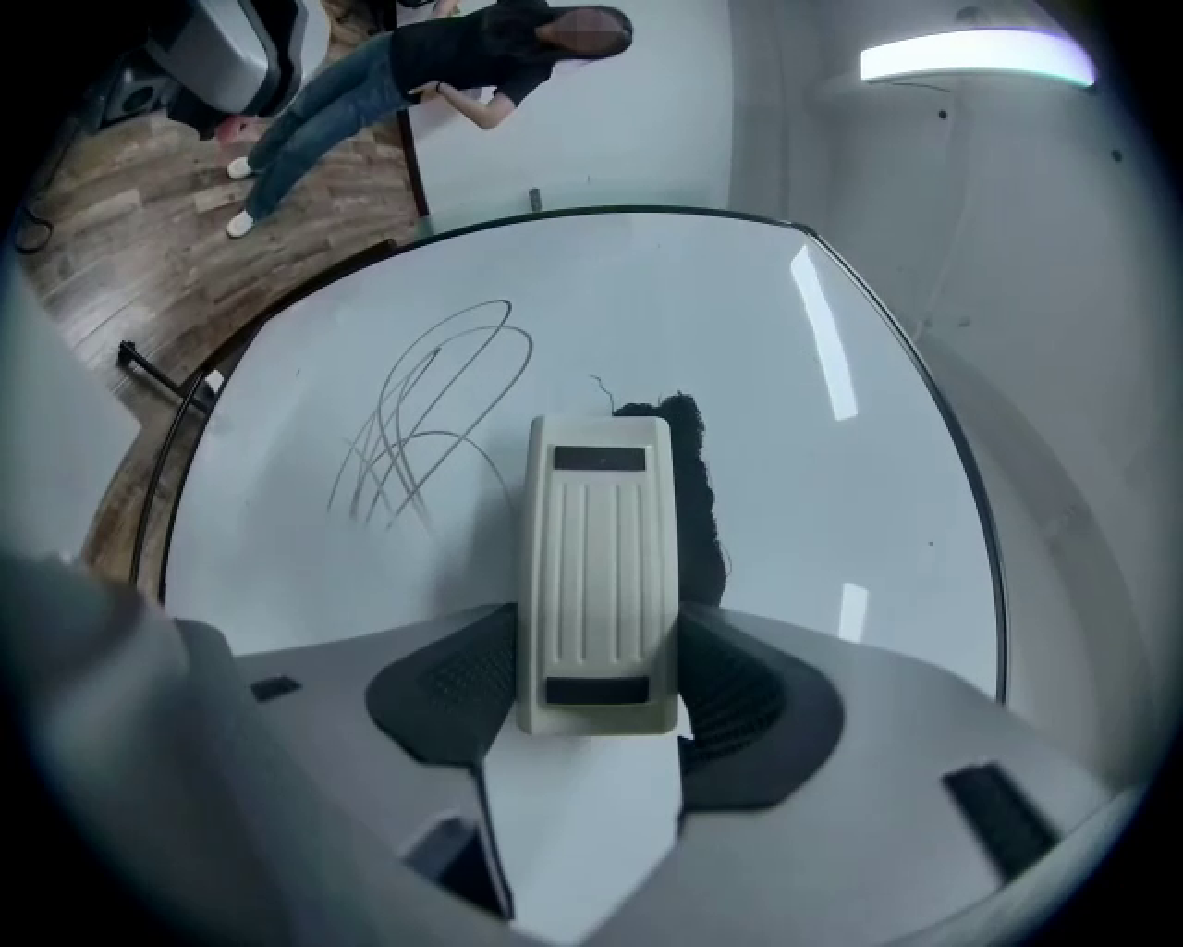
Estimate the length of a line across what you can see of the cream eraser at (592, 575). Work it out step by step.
Real size ≈ 5.2 cm
Edges: (520, 575), (677, 577)
Size in pixels = √((677 - 520)² + (577 - 575)²) = 157 px
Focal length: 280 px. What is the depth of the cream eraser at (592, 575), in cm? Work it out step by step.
Distance = focal length · real size / size in pixels = 280 · 5.2 / 157 = 9.3 cm
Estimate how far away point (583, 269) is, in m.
0.203
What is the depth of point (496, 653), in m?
0.072
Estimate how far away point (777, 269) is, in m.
0.203
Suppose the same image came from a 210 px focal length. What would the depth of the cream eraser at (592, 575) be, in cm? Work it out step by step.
Distance = focal length · real size / size in pixels = 210 · 5.2 / 157 = 7.0 cm
